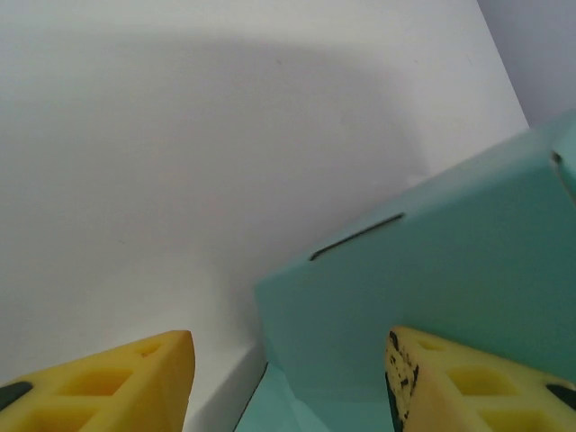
Can you tell how far point (550, 247) is from the camera? (Unit: centimetres) Leave out the unit. 6.3
Can you measure point (410, 265) to point (550, 247)? (Unit: centimetres) Leave out the unit. 3.0
Depth reading at point (410, 265)? (Unit: centimetres) Leave out the unit. 8.7
Identify whichever of point (332, 276) and point (247, 318) lies farther from the camera. point (247, 318)
Range to point (262, 183)? (Unit: centimetres) Leave out the unit. 18.9
